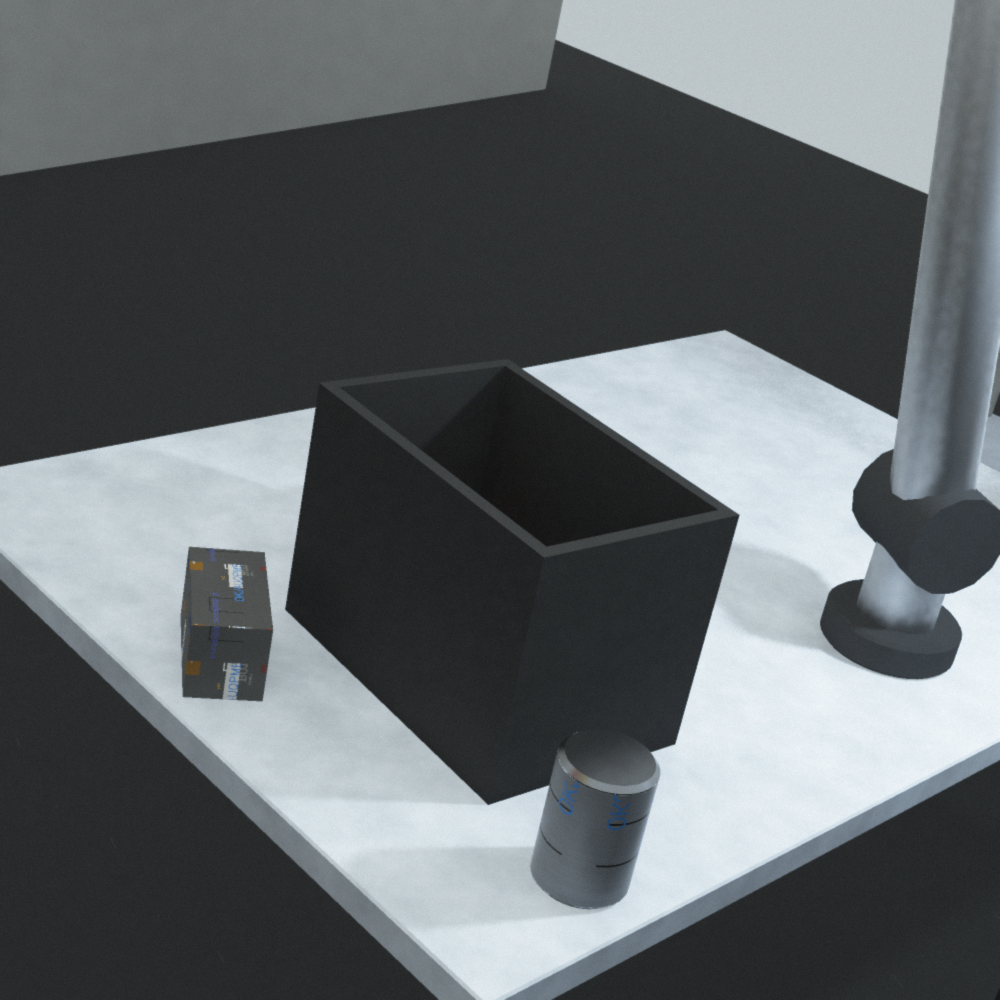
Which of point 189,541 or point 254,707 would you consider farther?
point 189,541

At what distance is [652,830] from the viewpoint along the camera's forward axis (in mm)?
1338

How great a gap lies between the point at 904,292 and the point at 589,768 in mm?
4069

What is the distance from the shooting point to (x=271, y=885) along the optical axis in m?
2.25

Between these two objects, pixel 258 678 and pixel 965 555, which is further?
pixel 965 555

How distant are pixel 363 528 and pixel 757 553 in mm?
541

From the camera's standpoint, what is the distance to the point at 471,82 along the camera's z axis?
603.9 cm

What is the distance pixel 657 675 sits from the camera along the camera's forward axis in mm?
1386

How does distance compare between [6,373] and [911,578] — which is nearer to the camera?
[911,578]

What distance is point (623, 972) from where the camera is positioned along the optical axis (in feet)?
7.32

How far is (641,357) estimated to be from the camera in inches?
87.75

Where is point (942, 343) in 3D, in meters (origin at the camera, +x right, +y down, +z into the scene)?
(0.379, -0.134, 1.486)

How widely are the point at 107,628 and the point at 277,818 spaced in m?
0.27

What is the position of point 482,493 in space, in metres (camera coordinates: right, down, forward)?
(-0.016, -0.006, 1.587)

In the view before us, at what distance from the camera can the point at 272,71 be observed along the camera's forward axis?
16.980ft

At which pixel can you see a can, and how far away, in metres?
[594,818], 1.200 metres

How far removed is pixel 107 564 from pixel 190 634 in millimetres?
218

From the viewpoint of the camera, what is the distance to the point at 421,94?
5.83 meters
